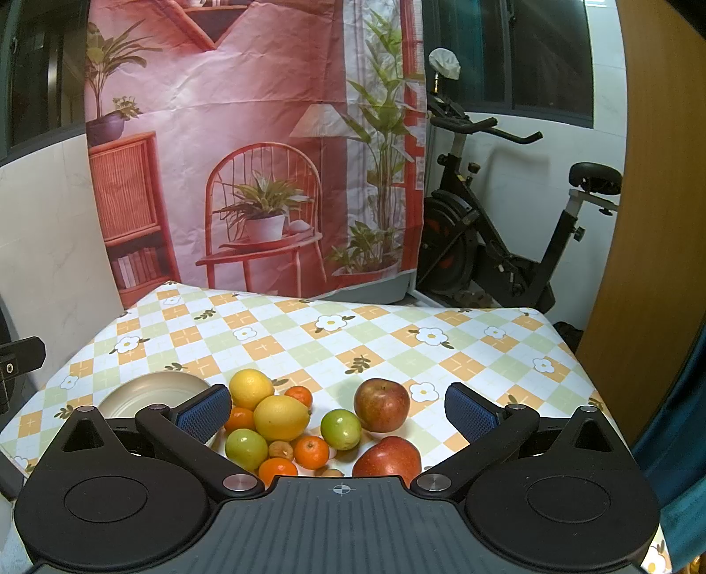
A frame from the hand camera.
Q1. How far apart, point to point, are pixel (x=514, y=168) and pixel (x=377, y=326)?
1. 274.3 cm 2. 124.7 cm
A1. 2. 124.7 cm

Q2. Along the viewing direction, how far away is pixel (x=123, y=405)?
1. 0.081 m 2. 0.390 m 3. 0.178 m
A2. 2. 0.390 m

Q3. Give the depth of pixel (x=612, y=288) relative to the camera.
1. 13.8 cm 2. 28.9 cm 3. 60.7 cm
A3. 3. 60.7 cm

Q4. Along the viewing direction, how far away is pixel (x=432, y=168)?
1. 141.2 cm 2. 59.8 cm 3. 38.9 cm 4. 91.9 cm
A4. 1. 141.2 cm

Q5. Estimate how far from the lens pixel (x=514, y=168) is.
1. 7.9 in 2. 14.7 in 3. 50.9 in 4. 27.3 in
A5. 3. 50.9 in

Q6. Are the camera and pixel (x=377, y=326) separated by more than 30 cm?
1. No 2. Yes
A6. 2. Yes

